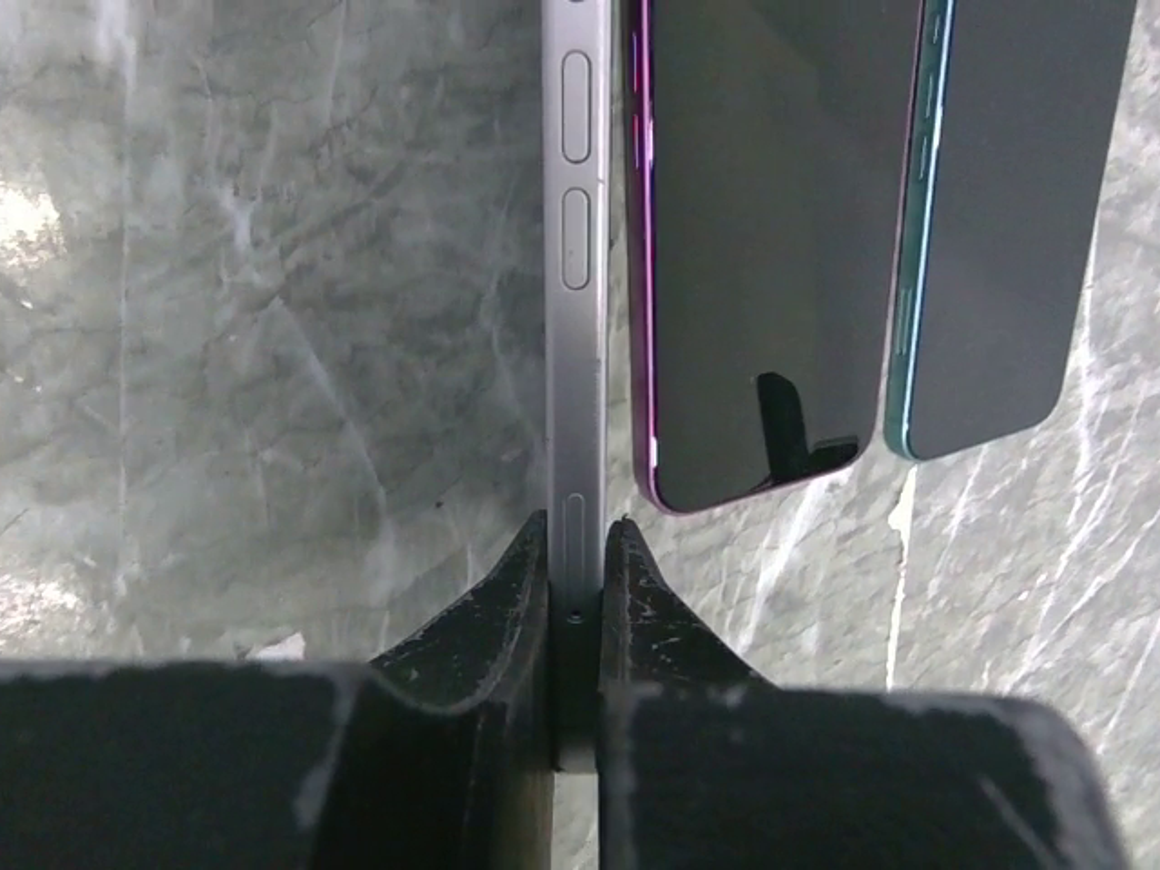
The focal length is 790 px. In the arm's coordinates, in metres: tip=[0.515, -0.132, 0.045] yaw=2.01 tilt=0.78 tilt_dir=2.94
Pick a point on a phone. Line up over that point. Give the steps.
Phone: pixel (771, 82)
Spot straight below the gripper: (532, 487)
Offset right in the image ≈ 0.049 m
Offset up in the image ≈ 0.084 m
Image right, in the arm's axes = (cos(yaw), sin(yaw)) = (cos(2.01), sin(2.01)) = (-0.425, 0.905)
Image up, in the arm's axes = (-sin(yaw), cos(yaw)) = (-0.905, -0.425)
Move = offset right × image right + offset up × image up = 0.049 × (-0.425, 0.905) + 0.084 × (-0.905, -0.425) = (-0.097, 0.009) m
Goal = tip + move = (0.515, -0.132) + (-0.097, 0.009) = (0.418, -0.123) m
Distance to move = √((-0.097)² + 0.009²) = 0.097 m
Lined up already (within 0.02 m)? 0.097 ≥ 0.02, so no
